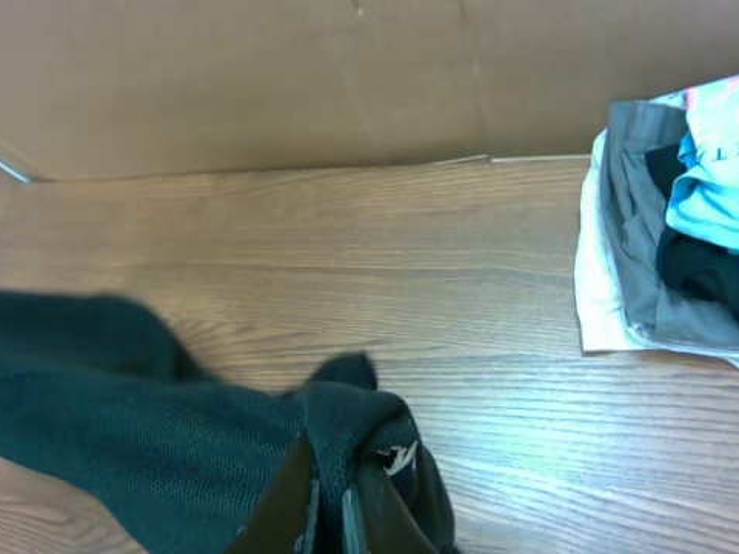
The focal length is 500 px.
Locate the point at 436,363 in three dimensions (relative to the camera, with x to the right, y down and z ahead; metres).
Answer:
(0.075, 0.099, 0.578)

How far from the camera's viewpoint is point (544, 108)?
0.60 meters

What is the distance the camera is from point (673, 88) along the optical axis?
0.55 m

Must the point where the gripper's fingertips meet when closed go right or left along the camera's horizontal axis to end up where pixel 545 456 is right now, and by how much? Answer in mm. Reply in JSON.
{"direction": "right", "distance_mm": 181}

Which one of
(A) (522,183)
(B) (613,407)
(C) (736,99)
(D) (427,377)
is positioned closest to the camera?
(C) (736,99)

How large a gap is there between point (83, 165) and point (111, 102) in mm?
242

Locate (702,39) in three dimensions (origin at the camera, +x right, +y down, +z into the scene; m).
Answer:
(0.313, -0.225, 0.493)

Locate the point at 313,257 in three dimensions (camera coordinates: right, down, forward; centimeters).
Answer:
(-7.9, -2.7, 68.8)

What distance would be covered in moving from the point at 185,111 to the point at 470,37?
0.39 metres

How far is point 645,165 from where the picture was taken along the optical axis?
1.698 ft

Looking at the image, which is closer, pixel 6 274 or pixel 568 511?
pixel 568 511

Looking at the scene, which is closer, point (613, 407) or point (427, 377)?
point (613, 407)

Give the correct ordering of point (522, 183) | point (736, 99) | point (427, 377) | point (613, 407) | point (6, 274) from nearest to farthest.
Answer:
1. point (736, 99)
2. point (613, 407)
3. point (427, 377)
4. point (522, 183)
5. point (6, 274)

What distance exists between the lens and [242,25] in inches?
20.83

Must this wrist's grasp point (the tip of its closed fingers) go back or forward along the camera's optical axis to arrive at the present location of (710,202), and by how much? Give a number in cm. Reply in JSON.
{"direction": "forward", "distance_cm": 33.1}

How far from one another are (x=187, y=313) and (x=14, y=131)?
45.7cm

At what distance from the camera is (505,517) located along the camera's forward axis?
0.49m

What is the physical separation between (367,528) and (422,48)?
21.83 inches

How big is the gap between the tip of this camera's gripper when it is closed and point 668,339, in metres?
0.48

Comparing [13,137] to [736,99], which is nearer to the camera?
[736,99]

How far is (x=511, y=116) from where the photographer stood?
61.8 centimetres

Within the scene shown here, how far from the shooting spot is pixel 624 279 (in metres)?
0.49

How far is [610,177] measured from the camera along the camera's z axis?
537 mm

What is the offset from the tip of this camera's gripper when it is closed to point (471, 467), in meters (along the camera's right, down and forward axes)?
(0.112, 0.161, 0.427)

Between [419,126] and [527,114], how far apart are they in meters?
0.13

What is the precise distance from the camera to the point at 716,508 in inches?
17.95

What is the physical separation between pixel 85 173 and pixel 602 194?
852mm
